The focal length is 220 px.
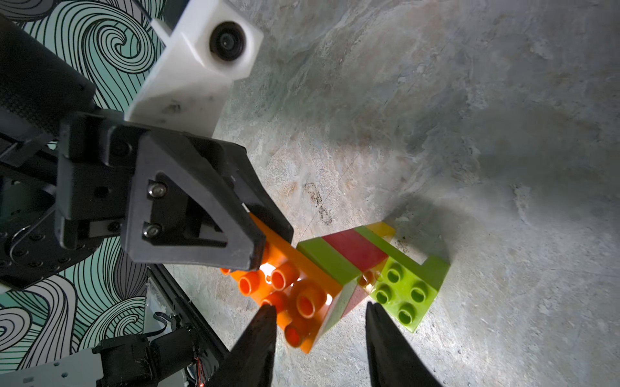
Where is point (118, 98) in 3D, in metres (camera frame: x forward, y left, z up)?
(0.503, 0.457, 0.201)

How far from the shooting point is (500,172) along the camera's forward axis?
15.1 cm

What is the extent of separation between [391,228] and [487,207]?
7.0 cm

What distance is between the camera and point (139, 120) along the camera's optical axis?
119 mm

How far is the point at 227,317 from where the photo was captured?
0.35 metres

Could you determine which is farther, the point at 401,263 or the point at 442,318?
the point at 442,318

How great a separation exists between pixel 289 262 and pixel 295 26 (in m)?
0.27

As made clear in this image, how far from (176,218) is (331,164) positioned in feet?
0.51

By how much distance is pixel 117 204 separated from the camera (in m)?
0.11

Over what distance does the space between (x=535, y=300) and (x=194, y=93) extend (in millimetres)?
243

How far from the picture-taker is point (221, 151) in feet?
0.44

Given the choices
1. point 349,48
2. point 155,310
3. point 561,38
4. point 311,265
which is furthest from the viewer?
point 155,310

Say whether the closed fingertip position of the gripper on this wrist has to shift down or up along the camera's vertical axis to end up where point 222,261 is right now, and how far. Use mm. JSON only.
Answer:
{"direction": "up", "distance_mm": 21}

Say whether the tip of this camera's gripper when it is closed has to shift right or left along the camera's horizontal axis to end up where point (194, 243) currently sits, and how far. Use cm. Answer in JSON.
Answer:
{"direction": "left", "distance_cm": 6.1}

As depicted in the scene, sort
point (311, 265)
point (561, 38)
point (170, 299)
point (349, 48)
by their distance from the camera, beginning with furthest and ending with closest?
point (170, 299) > point (349, 48) > point (561, 38) > point (311, 265)

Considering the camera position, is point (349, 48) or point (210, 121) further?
point (349, 48)

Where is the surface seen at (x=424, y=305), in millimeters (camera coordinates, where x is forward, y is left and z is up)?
(135, -67, -66)

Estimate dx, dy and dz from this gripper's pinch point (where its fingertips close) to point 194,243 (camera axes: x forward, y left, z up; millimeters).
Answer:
(13, 61, 27)

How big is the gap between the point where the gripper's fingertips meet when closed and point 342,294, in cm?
1.4

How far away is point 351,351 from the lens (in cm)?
21.8

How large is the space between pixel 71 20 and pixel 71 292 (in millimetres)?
552

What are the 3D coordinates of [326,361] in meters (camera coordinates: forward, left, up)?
(0.236, -0.011, -0.172)

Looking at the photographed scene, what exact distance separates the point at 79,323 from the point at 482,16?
90.4 centimetres

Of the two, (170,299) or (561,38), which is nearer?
(561,38)

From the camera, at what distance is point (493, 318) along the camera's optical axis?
0.15 m

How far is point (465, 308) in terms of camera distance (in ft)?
0.54

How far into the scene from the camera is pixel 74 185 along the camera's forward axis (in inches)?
3.96
